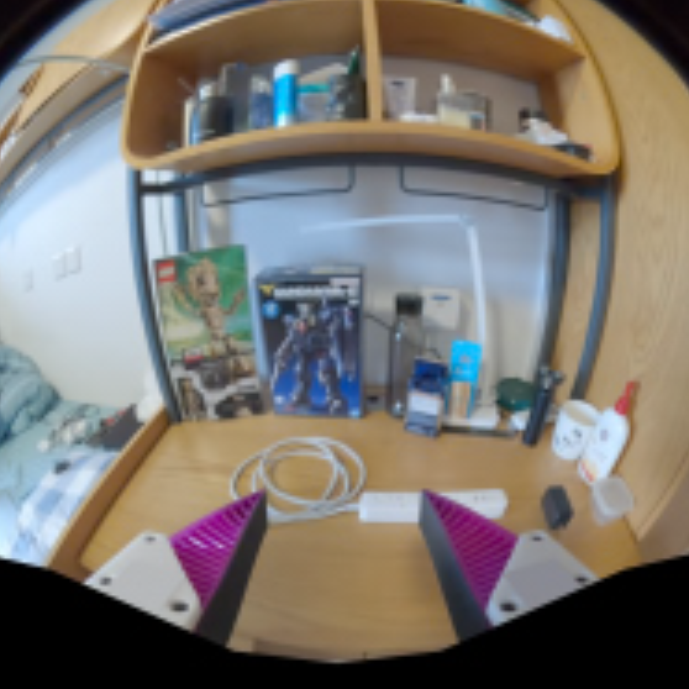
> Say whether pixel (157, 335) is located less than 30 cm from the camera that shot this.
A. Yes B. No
B. No
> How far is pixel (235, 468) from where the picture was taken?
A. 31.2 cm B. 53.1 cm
B. 53.1 cm
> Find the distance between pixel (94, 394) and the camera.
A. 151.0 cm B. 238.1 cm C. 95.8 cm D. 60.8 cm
C. 95.8 cm
